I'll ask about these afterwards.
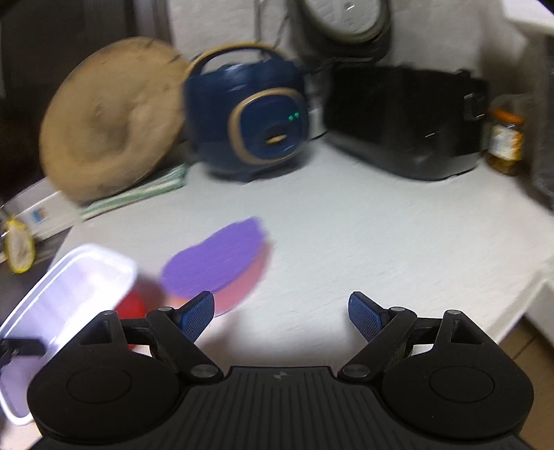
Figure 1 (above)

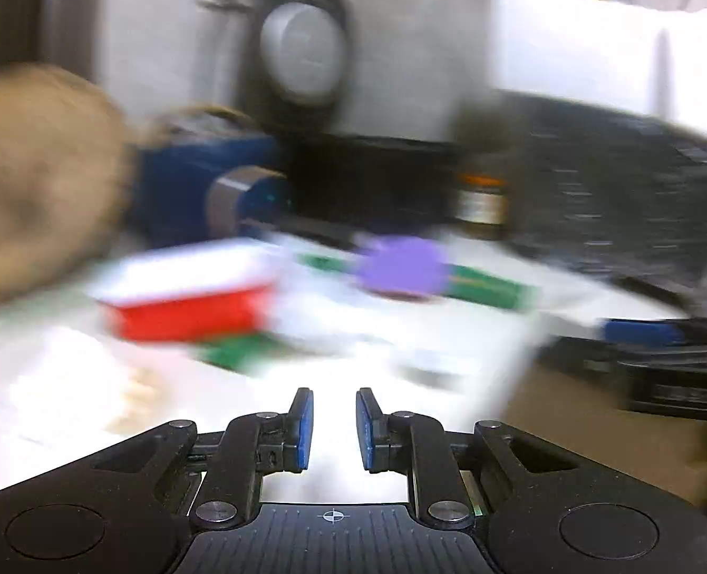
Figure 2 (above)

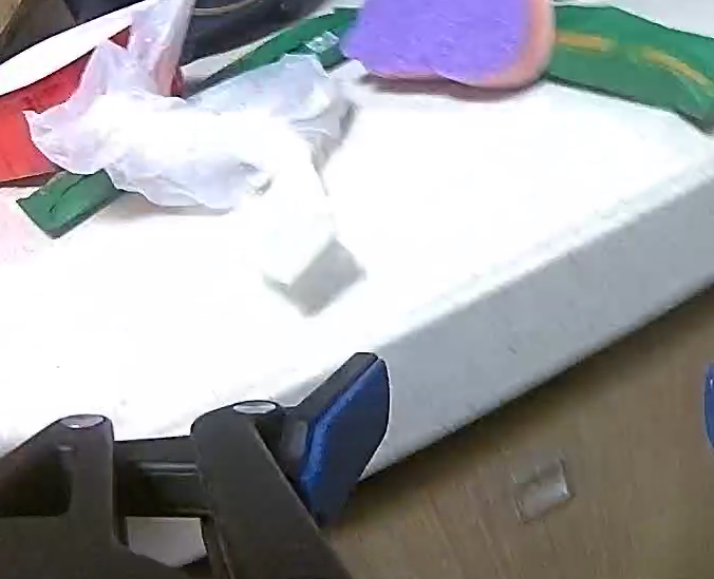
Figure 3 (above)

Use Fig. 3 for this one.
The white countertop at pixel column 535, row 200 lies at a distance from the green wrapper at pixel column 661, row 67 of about 9.3 cm.
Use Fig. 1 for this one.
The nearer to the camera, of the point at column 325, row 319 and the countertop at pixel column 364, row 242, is the point at column 325, row 319.
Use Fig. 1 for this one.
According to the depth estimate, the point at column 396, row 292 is 20.3 cm from the camera.
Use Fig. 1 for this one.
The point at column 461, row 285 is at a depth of 19.1 cm.
